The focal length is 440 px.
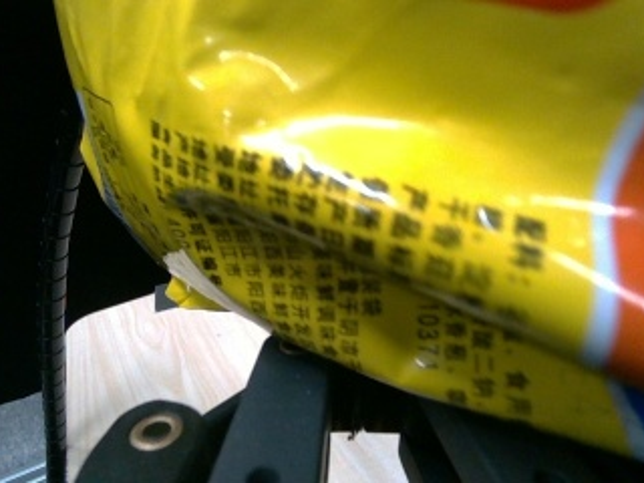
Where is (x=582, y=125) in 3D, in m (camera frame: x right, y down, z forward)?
(0.027, -0.012, 0.047)

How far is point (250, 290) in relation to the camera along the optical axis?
2.50 inches

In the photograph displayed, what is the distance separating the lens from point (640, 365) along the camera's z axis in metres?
0.04

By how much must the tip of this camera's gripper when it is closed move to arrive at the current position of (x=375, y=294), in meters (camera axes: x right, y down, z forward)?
(0.003, 0.000, -0.056)

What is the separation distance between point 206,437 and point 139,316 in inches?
13.58

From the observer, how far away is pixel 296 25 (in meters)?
0.05

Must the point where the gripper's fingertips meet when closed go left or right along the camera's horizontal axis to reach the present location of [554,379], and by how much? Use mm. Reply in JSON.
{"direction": "right", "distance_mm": 24}

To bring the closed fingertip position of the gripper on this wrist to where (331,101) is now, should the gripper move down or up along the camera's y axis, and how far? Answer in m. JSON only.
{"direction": "up", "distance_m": 0.023}

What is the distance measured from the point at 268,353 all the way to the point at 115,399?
10.23 inches

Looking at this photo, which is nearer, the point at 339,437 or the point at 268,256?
the point at 268,256

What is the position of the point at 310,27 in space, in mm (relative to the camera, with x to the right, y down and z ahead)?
(-1, -25, 51)

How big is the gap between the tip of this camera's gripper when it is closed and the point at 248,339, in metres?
0.24

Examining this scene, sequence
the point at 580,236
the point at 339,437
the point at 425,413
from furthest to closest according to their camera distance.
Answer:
the point at 339,437, the point at 425,413, the point at 580,236

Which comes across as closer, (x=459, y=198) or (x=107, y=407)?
(x=459, y=198)

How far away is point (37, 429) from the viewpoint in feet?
3.67

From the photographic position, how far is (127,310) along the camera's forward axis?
0.38 metres

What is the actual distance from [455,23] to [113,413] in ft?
0.98

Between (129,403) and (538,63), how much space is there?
0.30 m

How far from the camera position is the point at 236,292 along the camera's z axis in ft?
0.21

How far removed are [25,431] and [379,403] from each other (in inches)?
54.68

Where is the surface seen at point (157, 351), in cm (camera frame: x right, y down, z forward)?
(-12.5, 8.4, 32.7)

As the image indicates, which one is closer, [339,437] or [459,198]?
[459,198]

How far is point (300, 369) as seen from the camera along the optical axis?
7.1 cm

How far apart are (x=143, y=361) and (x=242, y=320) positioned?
80 mm

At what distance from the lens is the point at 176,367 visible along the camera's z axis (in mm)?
308

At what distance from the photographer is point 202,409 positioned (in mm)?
268

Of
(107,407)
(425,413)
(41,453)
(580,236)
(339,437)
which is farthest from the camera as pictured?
(41,453)
